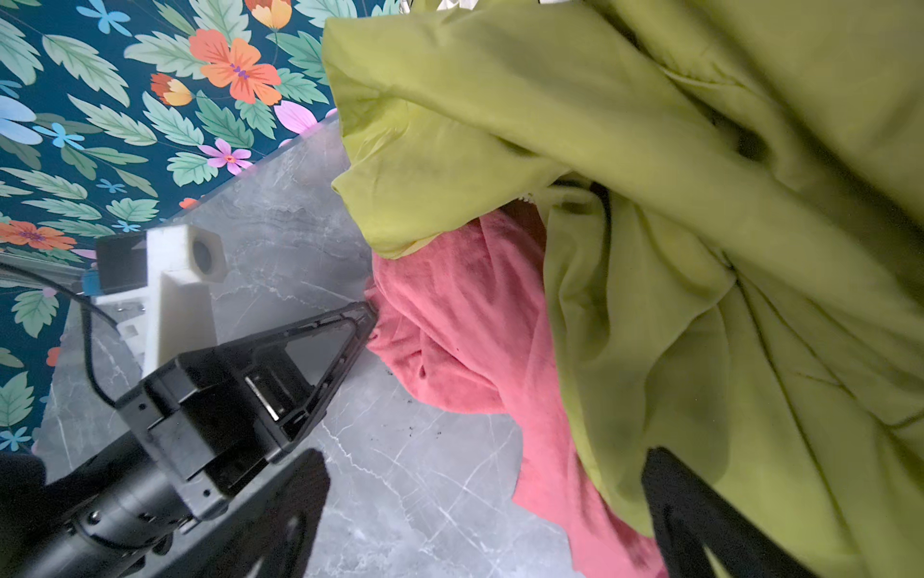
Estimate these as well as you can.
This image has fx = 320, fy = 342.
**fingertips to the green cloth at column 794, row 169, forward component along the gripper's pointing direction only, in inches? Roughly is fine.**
2in.

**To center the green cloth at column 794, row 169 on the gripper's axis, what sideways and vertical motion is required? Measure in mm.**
Right by 109mm, up by 69mm.

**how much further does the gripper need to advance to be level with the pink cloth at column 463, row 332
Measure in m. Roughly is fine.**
0.08m.

